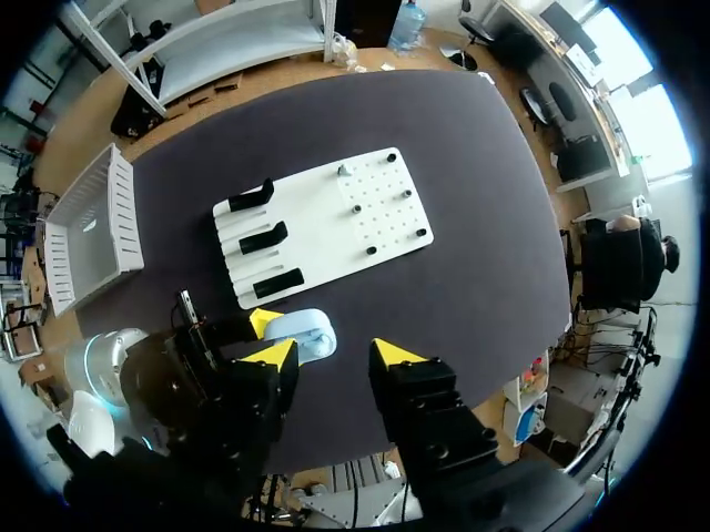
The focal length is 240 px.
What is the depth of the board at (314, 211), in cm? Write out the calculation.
Actual size ≈ 16.0 cm
Opposite edges: (301, 172), (338, 278)
Apparent size = √((338 − 301)² + (278 − 172)²) = 112 px
Distance = focal length × actual size ÷ apparent size = 240 × 16.0 ÷ 112 = 34.3 cm
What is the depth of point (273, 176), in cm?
32.4
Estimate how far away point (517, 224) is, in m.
0.358
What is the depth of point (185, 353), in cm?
16.5
